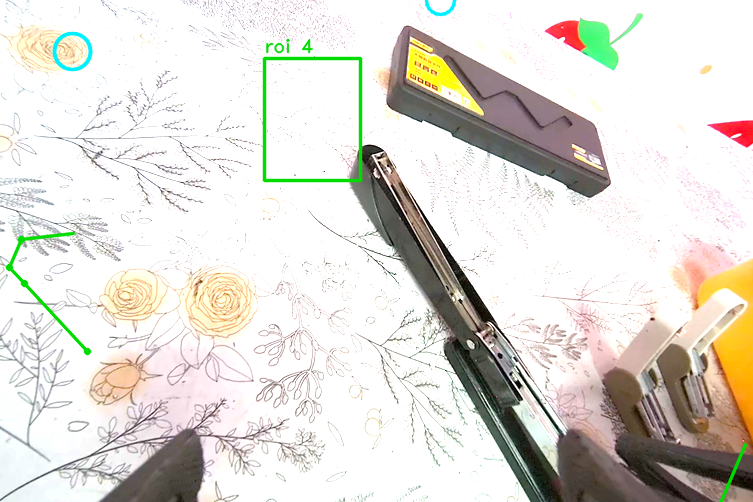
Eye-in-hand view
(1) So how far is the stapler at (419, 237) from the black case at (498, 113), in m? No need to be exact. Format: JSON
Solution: {"result_m": 0.18}
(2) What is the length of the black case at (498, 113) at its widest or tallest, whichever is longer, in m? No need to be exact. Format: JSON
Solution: {"result_m": 0.25}
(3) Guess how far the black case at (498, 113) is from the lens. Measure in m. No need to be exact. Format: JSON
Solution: {"result_m": 0.35}
